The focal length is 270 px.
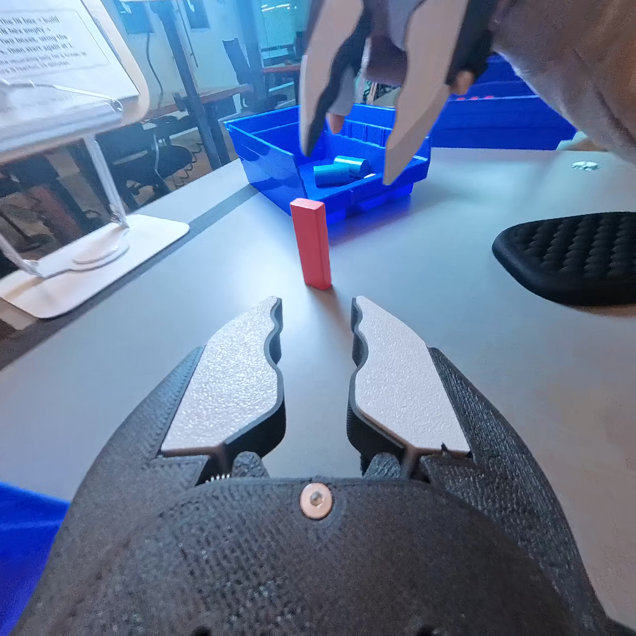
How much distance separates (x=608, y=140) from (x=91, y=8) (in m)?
0.539

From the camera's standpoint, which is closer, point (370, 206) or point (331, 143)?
point (370, 206)

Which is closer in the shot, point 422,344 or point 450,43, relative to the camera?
point 422,344

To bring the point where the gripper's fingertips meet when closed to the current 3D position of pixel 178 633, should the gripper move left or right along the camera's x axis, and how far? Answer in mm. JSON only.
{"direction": "left", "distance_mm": 19}

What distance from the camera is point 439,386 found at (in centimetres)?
7.9

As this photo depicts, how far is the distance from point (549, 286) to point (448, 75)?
0.200 metres

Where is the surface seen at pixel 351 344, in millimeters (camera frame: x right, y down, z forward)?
(30, 23, 238)

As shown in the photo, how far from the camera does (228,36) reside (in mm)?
4255

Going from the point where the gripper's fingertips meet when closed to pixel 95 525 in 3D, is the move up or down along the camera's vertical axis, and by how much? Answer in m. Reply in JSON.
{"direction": "down", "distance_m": 0.047}

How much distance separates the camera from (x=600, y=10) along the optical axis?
16.4cm

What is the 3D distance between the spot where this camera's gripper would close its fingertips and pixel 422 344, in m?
0.064

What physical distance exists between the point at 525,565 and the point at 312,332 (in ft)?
0.705

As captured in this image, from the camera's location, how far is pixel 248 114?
3.557m

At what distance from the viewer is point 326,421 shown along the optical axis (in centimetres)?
19.3

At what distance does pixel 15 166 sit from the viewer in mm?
1096

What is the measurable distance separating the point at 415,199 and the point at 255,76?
4.199 m

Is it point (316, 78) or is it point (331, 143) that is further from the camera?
point (331, 143)

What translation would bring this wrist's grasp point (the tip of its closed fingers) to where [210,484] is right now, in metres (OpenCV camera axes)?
(-0.021, 0.041, -0.092)

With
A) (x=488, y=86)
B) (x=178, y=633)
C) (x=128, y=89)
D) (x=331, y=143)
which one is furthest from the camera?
(x=488, y=86)

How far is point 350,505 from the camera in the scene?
49 mm

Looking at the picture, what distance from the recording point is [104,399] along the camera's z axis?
22.5 centimetres

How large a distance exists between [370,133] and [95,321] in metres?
0.490

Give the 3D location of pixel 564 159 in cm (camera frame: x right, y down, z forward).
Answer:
(42.6, -27.4, 46.2)

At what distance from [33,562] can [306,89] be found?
33.0 cm

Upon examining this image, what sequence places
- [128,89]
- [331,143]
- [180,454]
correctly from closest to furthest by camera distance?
[180,454] < [128,89] < [331,143]

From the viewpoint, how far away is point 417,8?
0.462ft

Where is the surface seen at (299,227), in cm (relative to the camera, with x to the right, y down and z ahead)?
(-1.8, -8.5, 25.1)
